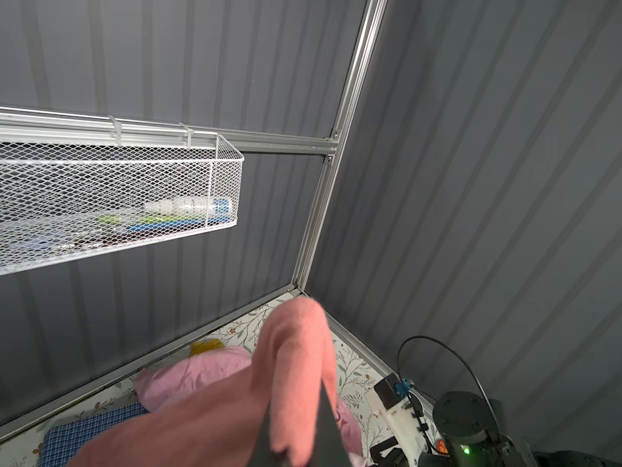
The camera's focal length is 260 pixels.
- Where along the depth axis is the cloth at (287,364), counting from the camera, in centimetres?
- 7.9 cm
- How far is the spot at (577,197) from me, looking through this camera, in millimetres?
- 473 mm
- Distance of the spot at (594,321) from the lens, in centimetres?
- 48.8 cm
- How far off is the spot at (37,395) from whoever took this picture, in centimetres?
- 43.8 cm
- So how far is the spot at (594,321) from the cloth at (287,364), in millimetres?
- 658 mm
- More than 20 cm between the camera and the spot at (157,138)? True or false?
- True
